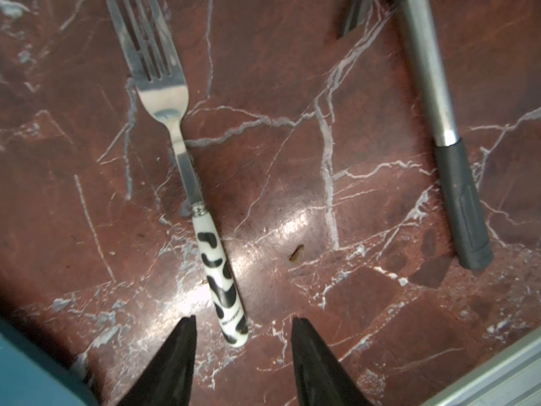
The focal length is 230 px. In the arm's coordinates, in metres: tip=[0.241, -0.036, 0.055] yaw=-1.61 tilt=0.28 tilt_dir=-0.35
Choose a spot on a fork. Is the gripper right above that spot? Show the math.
Fork: at (149, 52)
Spot straight below the gripper: (237, 273)
Error right in the picture ~ -0.041 m
Error up in the picture ~ 0.110 m
Picture right, in the arm's axes = (cos(yaw), sin(yaw)) = (cos(-1.61), sin(-1.61)) = (-0.039, -0.999)
Picture up, in the arm's axes = (-sin(yaw), cos(yaw)) = (0.999, -0.039)
Move = error right * picture right + error up * picture up = -0.041 * (-0.039, -0.999) + 0.110 * (0.999, -0.039) = (0.111, 0.037) m
Target = tip + move = (0.241, -0.036) + (0.111, 0.037) = (0.352, 0.001) m
Length of the move = sqrt(0.111**2 + 0.037**2) = 0.117 m
Lined up (within 0.02 m)? 0.117 >= 0.02, so no
